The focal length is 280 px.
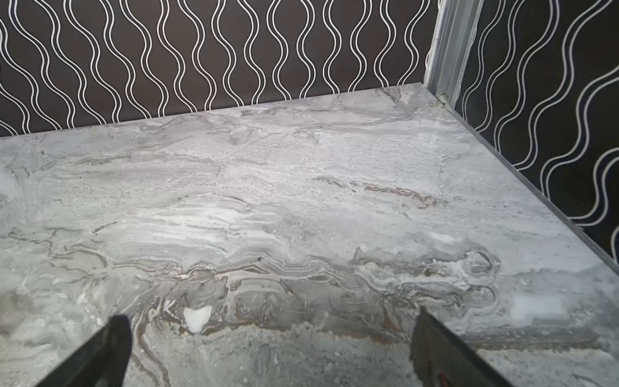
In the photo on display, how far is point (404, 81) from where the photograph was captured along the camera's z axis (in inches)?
19.00

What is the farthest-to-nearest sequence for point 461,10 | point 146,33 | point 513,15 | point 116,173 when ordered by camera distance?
point 461,10
point 146,33
point 513,15
point 116,173

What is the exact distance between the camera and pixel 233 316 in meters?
0.20

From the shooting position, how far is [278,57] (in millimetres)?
427

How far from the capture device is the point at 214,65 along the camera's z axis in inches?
16.55

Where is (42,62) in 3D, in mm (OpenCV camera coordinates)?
(-419, -193, 378)

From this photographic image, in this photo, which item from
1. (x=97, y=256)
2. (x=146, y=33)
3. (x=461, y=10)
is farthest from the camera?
(x=461, y=10)

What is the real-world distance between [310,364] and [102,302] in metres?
0.17

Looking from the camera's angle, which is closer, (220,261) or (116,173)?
(220,261)

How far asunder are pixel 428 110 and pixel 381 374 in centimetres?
30.9

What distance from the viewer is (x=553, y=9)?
0.30m

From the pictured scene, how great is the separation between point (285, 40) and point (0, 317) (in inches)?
16.95

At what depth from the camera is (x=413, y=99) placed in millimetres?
410

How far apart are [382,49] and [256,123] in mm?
228

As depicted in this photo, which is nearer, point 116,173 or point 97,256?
point 97,256

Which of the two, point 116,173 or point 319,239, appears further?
point 116,173

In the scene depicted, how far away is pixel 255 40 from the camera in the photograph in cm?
40.7

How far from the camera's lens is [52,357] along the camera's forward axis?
0.604ft

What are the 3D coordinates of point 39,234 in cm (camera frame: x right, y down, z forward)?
(-27.5, 4.0, 25.8)

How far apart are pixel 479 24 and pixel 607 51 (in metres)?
0.18

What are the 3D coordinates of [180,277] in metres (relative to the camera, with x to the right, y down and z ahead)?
(-0.107, 0.064, 0.225)

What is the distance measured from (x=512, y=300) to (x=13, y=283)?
391 millimetres

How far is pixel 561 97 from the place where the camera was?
310 millimetres
